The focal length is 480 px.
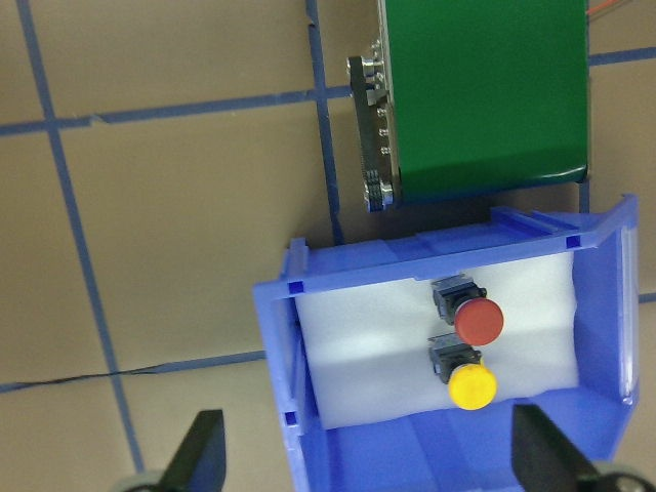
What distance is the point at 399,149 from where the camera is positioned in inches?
14.26

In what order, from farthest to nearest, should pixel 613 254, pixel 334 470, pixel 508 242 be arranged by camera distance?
pixel 334 470
pixel 613 254
pixel 508 242

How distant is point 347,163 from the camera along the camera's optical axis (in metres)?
0.435

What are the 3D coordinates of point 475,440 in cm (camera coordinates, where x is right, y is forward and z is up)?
(12.7, 41.8, -17.0)

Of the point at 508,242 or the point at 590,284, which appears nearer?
the point at 508,242

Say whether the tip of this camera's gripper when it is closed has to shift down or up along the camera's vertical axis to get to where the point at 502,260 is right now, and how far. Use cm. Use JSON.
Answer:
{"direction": "up", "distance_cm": 4.8}

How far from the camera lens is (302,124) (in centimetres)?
42.6

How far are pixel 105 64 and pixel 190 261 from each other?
0.187m

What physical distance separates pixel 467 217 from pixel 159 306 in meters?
0.304

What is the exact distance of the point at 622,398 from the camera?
0.411m

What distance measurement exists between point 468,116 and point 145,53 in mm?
277

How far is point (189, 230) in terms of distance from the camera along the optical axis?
441 mm

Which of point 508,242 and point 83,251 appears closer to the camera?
point 508,242

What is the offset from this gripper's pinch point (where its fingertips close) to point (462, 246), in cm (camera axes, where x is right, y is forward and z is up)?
(8.9, 20.2, 5.7)

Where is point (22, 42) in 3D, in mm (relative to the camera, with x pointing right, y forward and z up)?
(-262, 403, 174)

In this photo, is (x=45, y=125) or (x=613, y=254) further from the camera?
(x=45, y=125)

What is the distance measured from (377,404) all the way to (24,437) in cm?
35.7

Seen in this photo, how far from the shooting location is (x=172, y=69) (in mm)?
413

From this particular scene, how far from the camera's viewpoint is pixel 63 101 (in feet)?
1.363

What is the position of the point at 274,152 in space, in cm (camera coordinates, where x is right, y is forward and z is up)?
(-5.1, 43.1, 8.5)

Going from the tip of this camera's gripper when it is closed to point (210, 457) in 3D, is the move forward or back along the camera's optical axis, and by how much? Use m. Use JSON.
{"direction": "back", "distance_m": 0.032}

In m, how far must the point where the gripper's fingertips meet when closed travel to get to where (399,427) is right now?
0.314

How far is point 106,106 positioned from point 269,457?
1.230ft

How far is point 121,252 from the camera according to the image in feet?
1.453

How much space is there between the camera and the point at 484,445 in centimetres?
41.1

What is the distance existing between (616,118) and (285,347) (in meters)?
0.362

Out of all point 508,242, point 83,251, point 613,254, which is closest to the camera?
point 508,242
